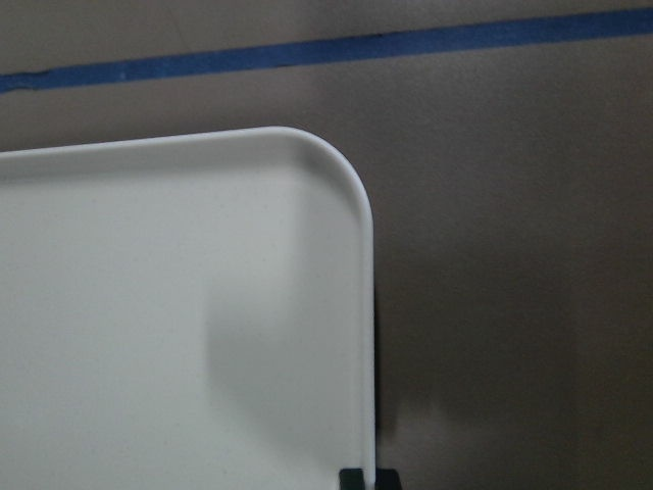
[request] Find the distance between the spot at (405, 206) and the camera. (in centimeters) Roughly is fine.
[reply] 19 cm
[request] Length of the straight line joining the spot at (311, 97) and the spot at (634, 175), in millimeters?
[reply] 126 mm
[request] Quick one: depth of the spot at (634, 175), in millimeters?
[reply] 171 mm
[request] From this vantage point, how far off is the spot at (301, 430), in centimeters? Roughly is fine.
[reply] 18 cm
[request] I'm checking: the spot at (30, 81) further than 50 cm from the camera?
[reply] no
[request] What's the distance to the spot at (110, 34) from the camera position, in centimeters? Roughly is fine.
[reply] 22 cm
